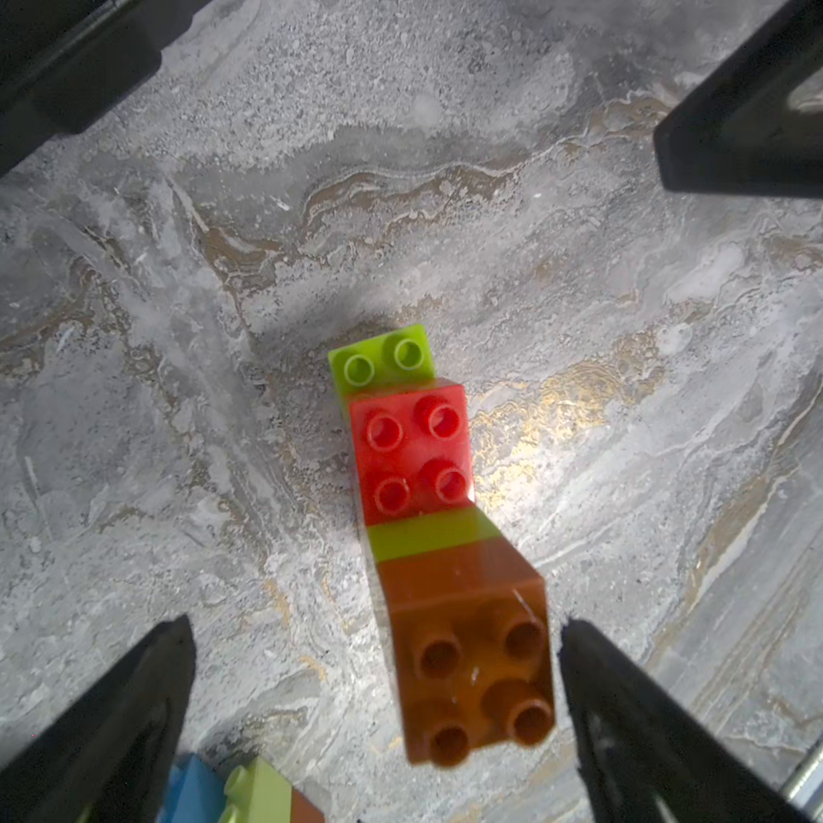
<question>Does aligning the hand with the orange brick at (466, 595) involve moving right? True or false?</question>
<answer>True</answer>
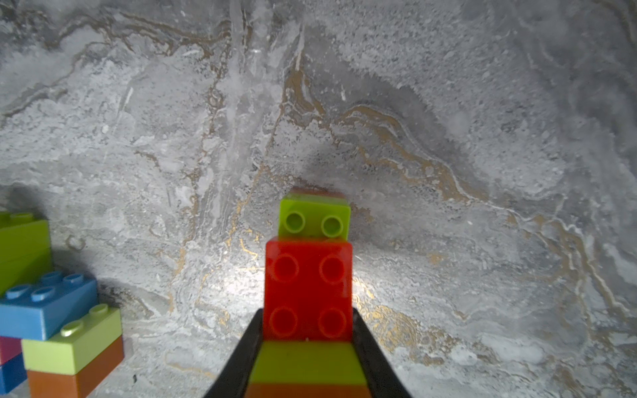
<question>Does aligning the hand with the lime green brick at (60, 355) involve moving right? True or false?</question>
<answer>False</answer>
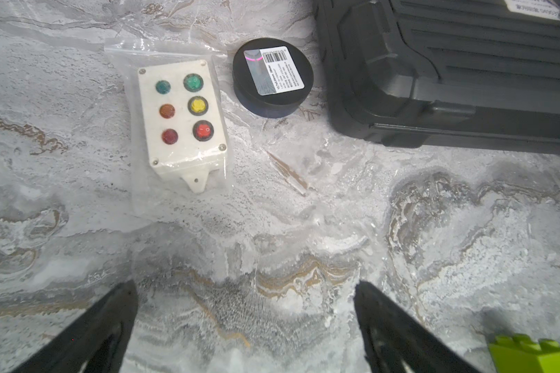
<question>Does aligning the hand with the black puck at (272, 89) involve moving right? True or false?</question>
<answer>True</answer>
